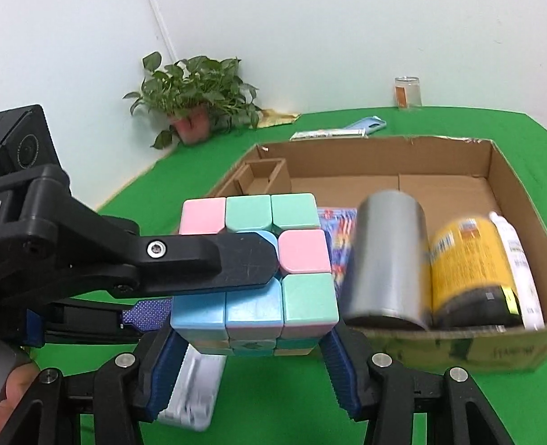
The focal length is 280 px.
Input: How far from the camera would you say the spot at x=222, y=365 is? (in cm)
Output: That's 26.2cm.
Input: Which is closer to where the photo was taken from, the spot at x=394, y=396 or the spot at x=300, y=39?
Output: The spot at x=394, y=396 is closest.
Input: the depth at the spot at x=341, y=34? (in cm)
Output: Depth: 75.5cm.
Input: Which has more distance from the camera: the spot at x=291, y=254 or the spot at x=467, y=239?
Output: It would be the spot at x=467, y=239.
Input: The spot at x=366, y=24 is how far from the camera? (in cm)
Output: Its depth is about 70.4cm.
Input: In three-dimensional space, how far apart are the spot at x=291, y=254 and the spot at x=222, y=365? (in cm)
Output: Straight line: 22.0cm.
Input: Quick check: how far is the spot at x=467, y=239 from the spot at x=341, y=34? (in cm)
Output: Just about 85.5cm.
